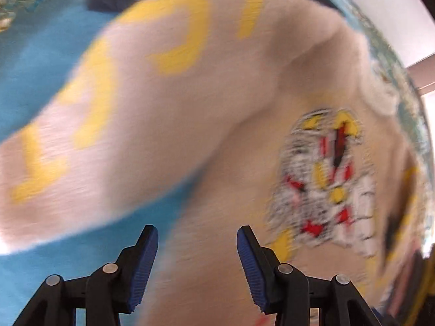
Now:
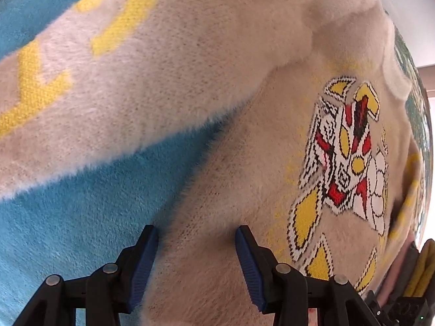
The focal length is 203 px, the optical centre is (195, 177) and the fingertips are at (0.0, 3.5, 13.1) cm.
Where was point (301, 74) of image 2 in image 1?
[266, 121]
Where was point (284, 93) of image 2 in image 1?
[248, 146]
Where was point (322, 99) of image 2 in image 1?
[291, 140]
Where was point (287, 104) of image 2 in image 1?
[252, 156]
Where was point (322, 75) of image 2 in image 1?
[290, 115]
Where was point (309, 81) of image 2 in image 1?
[275, 126]
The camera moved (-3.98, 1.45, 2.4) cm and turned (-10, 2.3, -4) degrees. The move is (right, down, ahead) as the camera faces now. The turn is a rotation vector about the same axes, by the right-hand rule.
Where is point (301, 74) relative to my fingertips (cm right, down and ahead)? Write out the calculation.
Match in image 1: (266, 121)
Lens distortion: too large to triangulate
Depth ≈ 14.7 cm
Right of the camera ≈ 9.5 cm
Down from the camera ≈ -9.3 cm
Offset = (right, down, depth) - fingertips = (9.5, -9.3, 14.7) - (0.0, 3.5, 13.1) = (9.5, -12.8, 1.6) cm
Between the fingers? no
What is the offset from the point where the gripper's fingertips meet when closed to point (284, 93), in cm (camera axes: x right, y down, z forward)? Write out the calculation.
Match in image 1: (248, 146)
Lens distortion: too large to triangulate
Depth ≈ 14.0 cm
Right of the camera ≈ 7.1 cm
Down from the camera ≈ -6.6 cm
Offset = (right, down, depth) - fingertips = (7.1, -6.6, 14.0) - (0.0, 3.5, 13.1) = (7.1, -10.1, 0.9) cm
Between the fingers? no
